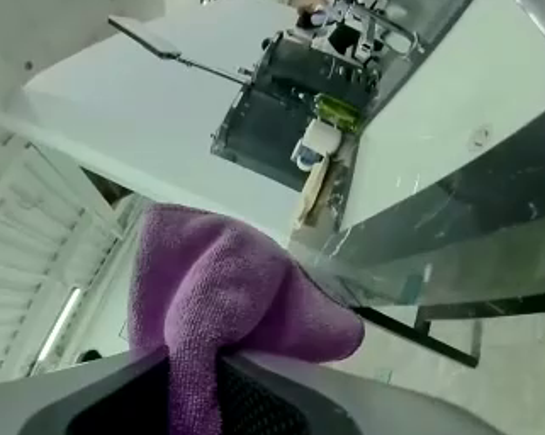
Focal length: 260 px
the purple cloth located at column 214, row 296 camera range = 9.9 cm
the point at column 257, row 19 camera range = 304.7 cm
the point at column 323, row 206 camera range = 66.0 cm
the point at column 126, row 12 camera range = 433.9 cm
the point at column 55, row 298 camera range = 242.2 cm
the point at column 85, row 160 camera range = 117.3 cm
